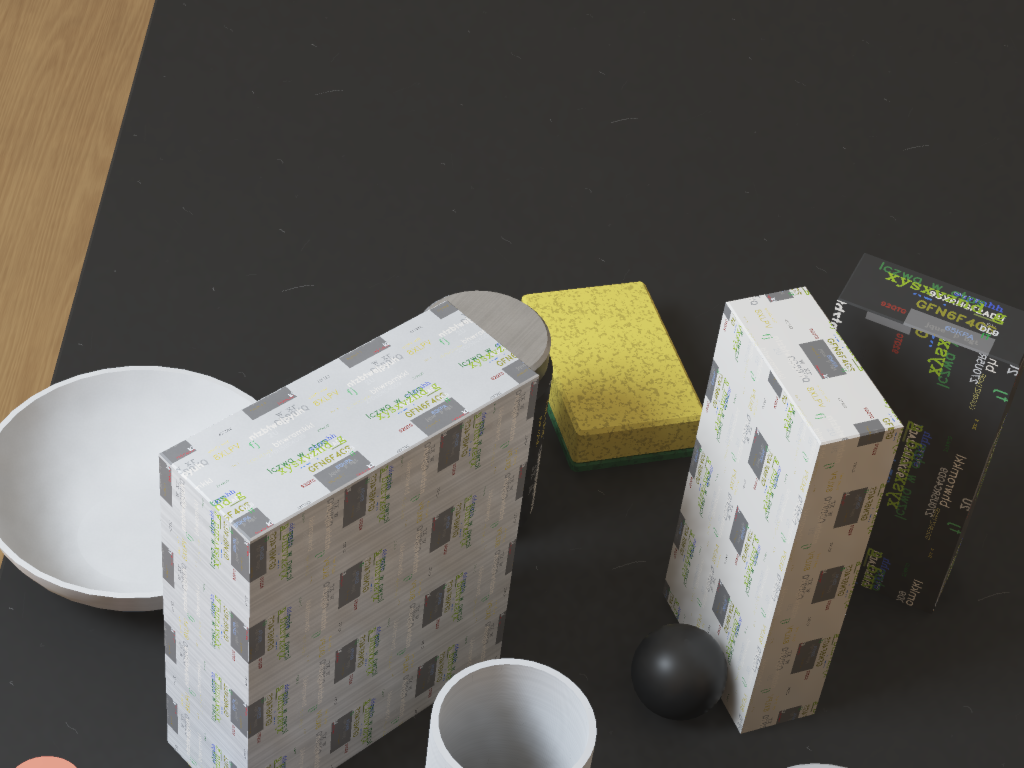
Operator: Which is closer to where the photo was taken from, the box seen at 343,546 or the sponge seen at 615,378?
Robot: The box
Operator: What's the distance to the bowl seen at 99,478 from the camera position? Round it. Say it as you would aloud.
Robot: One hundred eight centimetres
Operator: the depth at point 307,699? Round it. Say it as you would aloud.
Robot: Ninety-two centimetres
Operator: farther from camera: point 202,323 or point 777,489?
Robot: Point 202,323
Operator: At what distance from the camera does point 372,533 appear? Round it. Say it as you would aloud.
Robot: Eighty-seven centimetres
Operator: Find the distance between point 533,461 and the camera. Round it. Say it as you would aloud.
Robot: One hundred five centimetres
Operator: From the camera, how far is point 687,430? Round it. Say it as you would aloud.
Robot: One hundred twelve centimetres
